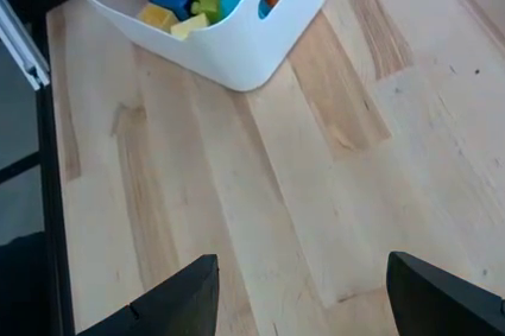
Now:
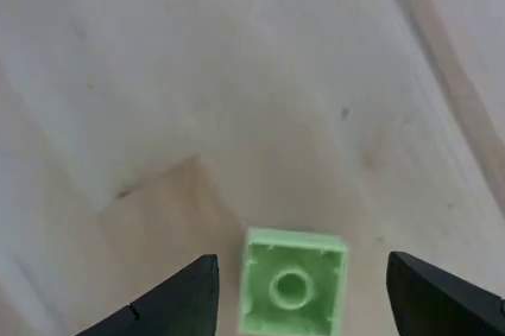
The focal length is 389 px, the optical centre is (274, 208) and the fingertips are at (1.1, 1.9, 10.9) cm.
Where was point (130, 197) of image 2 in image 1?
[346, 303]
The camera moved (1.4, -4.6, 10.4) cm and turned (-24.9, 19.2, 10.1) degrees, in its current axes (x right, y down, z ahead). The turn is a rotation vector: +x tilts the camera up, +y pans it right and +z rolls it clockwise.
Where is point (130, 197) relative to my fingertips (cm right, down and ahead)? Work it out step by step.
Match in image 1: (346, 303)
Lens distortion: small
Corrected for the turn = (346, 303) rotated by (24.9, -19.2, -10.1) degrees = (213, 128)
Parallax in x = 213 - 130 = 83 px
Pixels from centre = 213 - 274 = -61 px
Depth = (focal length · move right - pixels from centre · move ahead) / parallax = (389 · 1.4 - (-61) · 10.4) / 83 = (544.6 - (-634.4)) / 83 = 1179 / 83 = 14.2 cm
Right of the camera = (x - centre x) · depth / focal length = (130 - 274) · 14.2 / 389 = -5.3 cm
Down from the camera = (y - centre y) · depth / focal length = (197 - 208) · 14.2 / 389 = -0.4 cm
From the fingertips = (right, down, depth) - fingertips = (-5.3, -0.4, 14.2) - (1.1, 1.9, 10.9) = (-6.4, -2.3, 3.3) cm
Would the fingertips close on that exact spot? no
